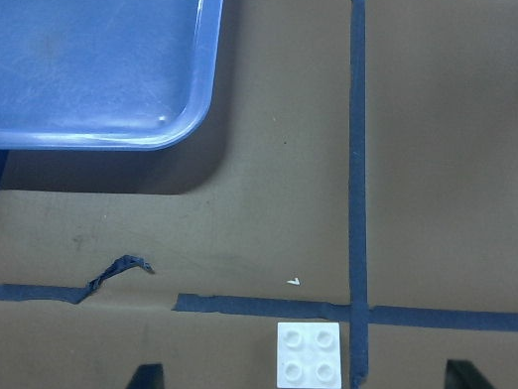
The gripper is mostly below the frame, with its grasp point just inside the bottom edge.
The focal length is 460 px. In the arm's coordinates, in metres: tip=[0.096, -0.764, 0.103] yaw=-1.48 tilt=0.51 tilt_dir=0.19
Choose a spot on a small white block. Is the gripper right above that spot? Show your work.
Small white block: pixel (309, 346)
Going straight down, the gripper lands at: (302, 381)
Offset right in the image ≈ 0.004 m
Offset up in the image ≈ 0.017 m
Image right, in the arm's axes = (cos(yaw), sin(yaw)) = (cos(-1.48), sin(-1.48)) = (0.091, -0.996)
Image up, in the arm's axes = (-sin(yaw), cos(yaw)) = (0.996, 0.091)
Move = offset right * image right + offset up * image up = 0.004 * (0.091, -0.996) + 0.017 * (0.996, 0.091) = (0.017, -0.002) m
New position = tip + move = (0.096, -0.764) + (0.017, -0.002) = (0.113, -0.766) m
Distance to move = sqrt(0.017^2 + (-0.002)^2) = 0.017 m
Lined up (within 0.02 m)? 0.017 < 0.02, so yes
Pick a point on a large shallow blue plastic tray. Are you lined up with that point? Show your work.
Large shallow blue plastic tray: pixel (70, 59)
Going straight down, the gripper lands at: (302, 381)
Offset right in the image ≈ -0.157 m
Offset up in the image ≈ 0.223 m
Image right, in the arm's axes = (cos(yaw), sin(yaw)) = (cos(-1.48), sin(-1.48)) = (0.091, -0.996)
Image up, in the arm's axes = (-sin(yaw), cos(yaw)) = (0.996, 0.091)
Move = offset right * image right + offset up * image up = -0.157 * (0.091, -0.996) + 0.223 * (0.996, 0.091) = (0.208, 0.177) m
New position = tip + move = (0.096, -0.764) + (0.208, 0.177) = (0.304, -0.587) m
Distance to move = sqrt(0.208^2 + 0.177^2) = 0.273 m
Lined up (within 0.02 m)? 0.273 >= 0.02, so no
